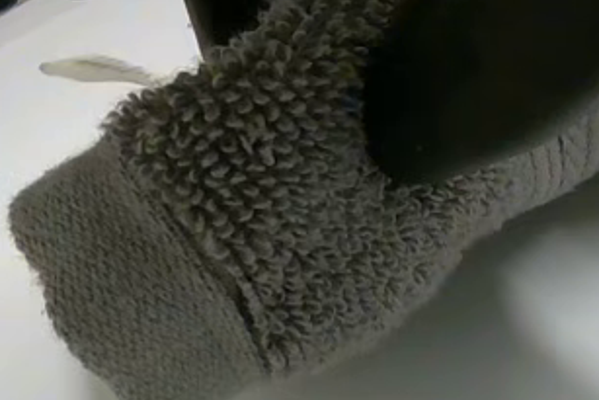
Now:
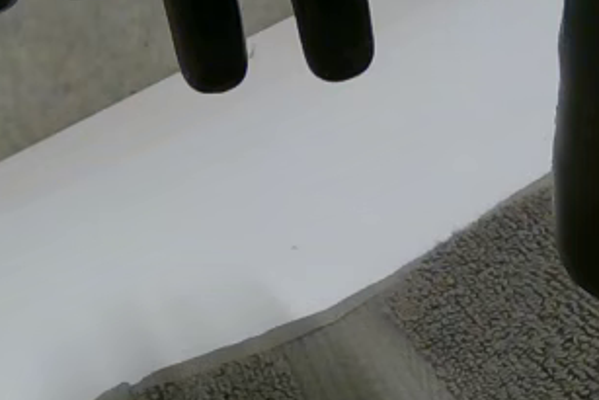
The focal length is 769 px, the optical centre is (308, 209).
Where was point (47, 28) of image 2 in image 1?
out of view
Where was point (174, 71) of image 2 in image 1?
out of view
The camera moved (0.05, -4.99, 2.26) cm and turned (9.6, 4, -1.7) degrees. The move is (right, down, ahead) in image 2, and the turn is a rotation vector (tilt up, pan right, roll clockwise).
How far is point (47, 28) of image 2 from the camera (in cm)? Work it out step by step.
In image 1: out of view, so can't triangulate
Depth: about 61.9 cm
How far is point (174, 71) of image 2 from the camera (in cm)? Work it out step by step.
In image 1: out of view, so can't triangulate
Depth: about 67.0 cm
